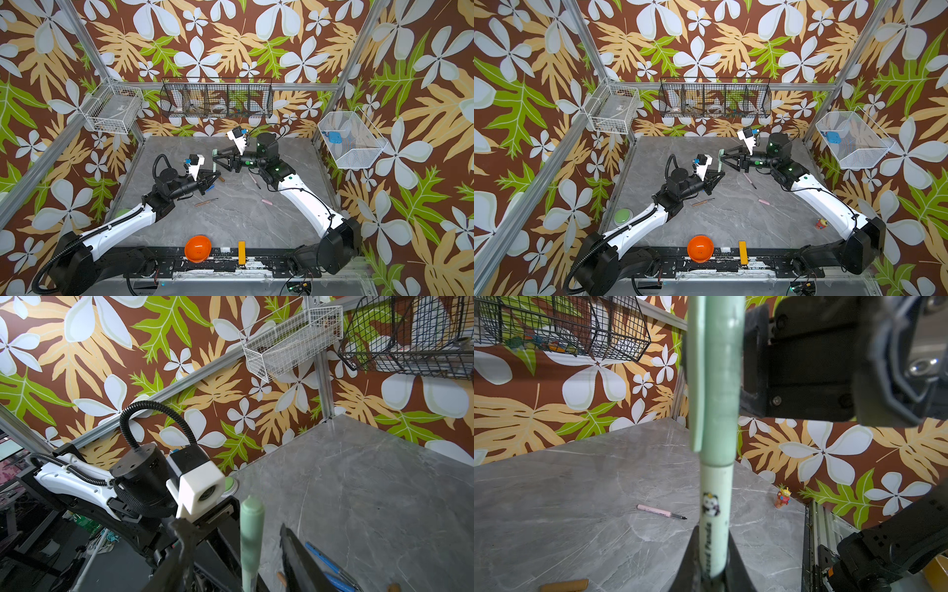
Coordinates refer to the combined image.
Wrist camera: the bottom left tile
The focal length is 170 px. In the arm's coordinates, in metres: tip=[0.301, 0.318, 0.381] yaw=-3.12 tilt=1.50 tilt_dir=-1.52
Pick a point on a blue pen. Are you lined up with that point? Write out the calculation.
Blue pen: pixel (326, 563)
Spot straight below the gripper: (258, 572)
Offset right in the picture ≈ 0.064 m
Offset up in the picture ≈ 0.131 m
Picture right, in the arm's axes = (cos(yaw), sin(yaw)) = (cos(-3.12), sin(-3.12)) = (-1.000, -0.022)
Picture up, in the arm's axes = (-sin(yaw), cos(yaw)) = (0.022, -1.000)
Move = offset right × picture right + offset up × picture up = 0.064 × (-1.000, -0.022) + 0.131 × (0.022, -1.000) = (-0.061, -0.132) m
New position = tip + move = (0.301, 0.318) + (-0.061, -0.132) = (0.240, 0.186) m
Length of the move = √((-0.061)² + (-0.132)²) = 0.145 m
Lined up (within 0.02 m)? 0.145 ≥ 0.02, so no
